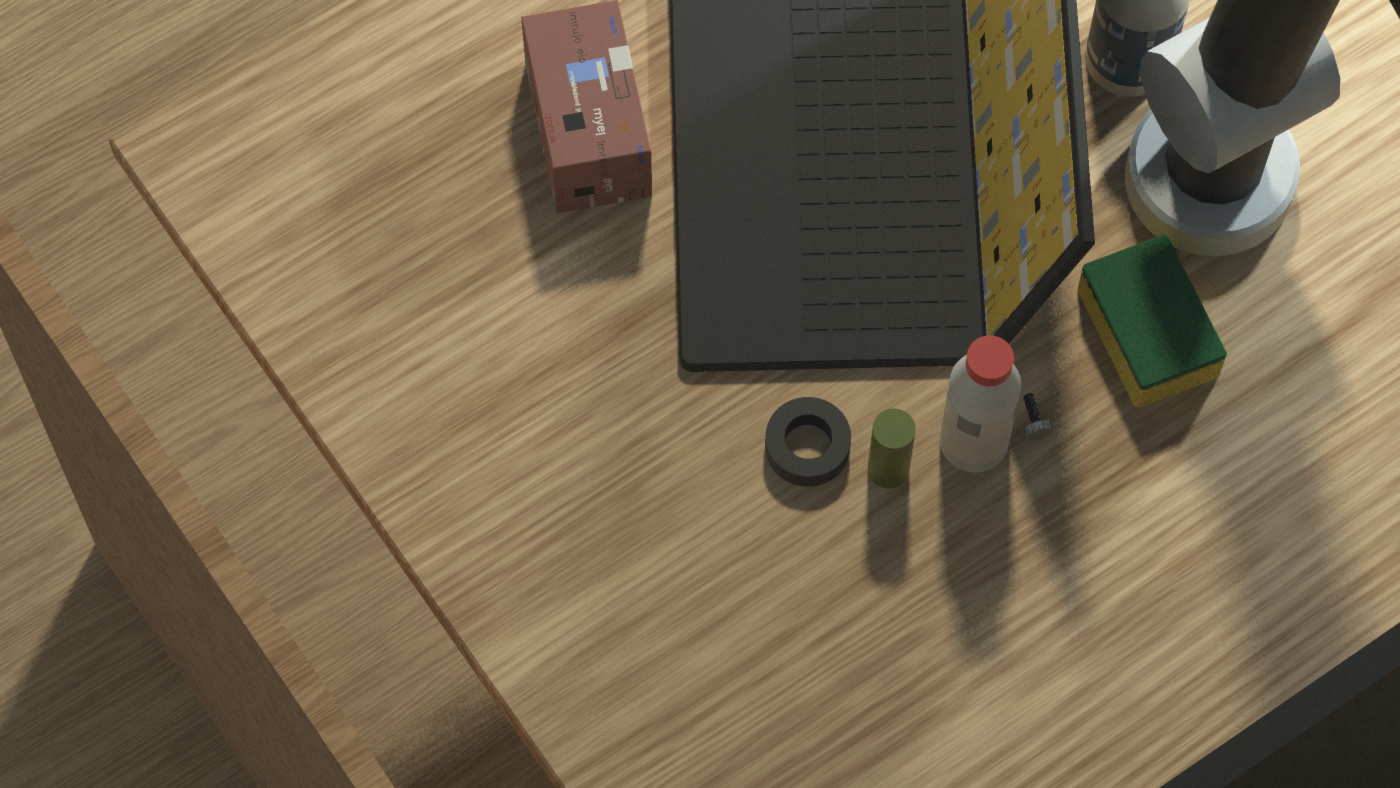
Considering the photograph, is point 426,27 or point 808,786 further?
point 426,27

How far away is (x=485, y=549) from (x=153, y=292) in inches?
34.62

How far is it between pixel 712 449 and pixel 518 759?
2.205 feet

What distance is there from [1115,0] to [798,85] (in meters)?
0.234

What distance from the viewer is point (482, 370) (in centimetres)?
245.1

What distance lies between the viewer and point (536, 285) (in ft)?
8.121

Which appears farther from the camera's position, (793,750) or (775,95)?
(775,95)

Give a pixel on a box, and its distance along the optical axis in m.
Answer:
(587, 106), 2.449 m

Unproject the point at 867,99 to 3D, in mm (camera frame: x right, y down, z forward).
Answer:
(117, -205, 2517)

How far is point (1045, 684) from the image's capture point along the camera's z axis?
7.761 feet

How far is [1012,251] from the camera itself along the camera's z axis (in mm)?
2401

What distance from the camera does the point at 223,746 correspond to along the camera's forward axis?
3027mm

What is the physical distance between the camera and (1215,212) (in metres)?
2.460

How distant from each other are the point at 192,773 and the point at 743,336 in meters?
0.811

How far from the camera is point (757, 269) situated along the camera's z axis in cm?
246.7

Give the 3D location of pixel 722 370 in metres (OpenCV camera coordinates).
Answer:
(0.015, -0.016, 2.447)

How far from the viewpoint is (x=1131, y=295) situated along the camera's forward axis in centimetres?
243.1
